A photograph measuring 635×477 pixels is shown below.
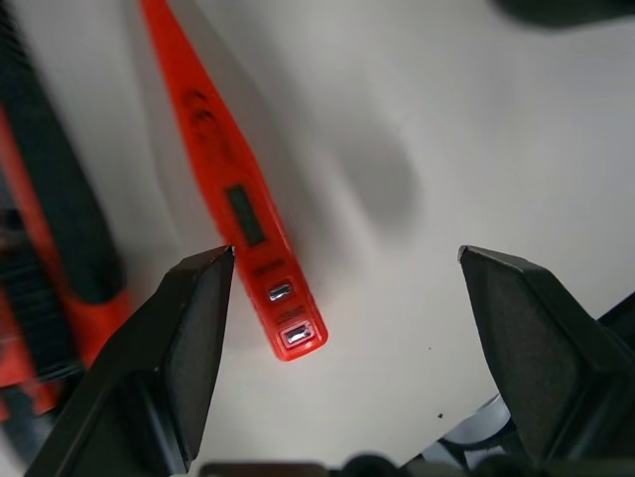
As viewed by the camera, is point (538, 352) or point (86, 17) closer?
point (538, 352)

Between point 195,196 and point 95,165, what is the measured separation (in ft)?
0.085

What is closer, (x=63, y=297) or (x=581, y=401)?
(x=581, y=401)

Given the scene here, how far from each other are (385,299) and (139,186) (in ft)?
0.272

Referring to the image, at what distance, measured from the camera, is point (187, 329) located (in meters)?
0.069

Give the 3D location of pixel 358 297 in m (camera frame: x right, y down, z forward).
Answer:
(0.014, 0.019, 0.129)

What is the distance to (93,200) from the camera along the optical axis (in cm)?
10.0

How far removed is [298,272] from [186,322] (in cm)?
4.7

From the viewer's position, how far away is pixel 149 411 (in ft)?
0.202

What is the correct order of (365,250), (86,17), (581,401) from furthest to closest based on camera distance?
1. (365,250)
2. (86,17)
3. (581,401)

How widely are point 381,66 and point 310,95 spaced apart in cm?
2.4

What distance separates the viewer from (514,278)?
8.0cm

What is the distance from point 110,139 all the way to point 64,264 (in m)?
0.033

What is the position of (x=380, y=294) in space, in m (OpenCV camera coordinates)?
(0.021, 0.018, 0.132)

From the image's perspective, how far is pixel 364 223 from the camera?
0.125m

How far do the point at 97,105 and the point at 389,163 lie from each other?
82mm

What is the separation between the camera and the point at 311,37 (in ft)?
0.357

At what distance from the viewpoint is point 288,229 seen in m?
0.118

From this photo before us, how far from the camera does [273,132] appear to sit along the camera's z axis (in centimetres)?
11.1

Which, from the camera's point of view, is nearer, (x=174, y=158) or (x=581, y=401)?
(x=581, y=401)

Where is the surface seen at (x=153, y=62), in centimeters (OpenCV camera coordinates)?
(-4.1, -4.5, 9.9)

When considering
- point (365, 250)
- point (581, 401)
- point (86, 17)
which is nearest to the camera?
point (581, 401)

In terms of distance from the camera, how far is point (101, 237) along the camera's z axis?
3.92 inches
